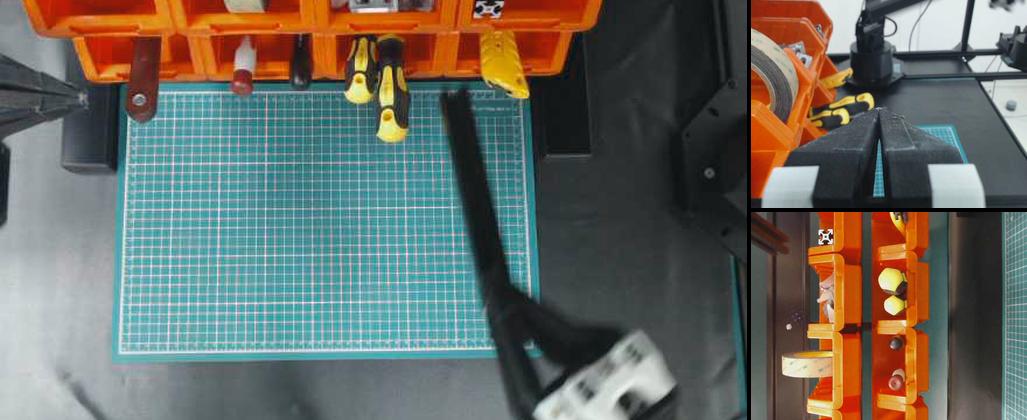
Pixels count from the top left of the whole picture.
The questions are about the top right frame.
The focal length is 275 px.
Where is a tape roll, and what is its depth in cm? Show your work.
Location: (772, 73)
Edge pixels: (761, 78), (792, 63)
Apparent size = √((792 − 761)² + (78 − 63)²) = 34 px
Real size ≈ 3.0 cm
Distance = focal length × real size / apparent size = 275 × 3.0 / 34 = 24.3 cm
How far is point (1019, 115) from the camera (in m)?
1.702
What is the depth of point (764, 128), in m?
0.202
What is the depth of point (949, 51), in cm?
89.9
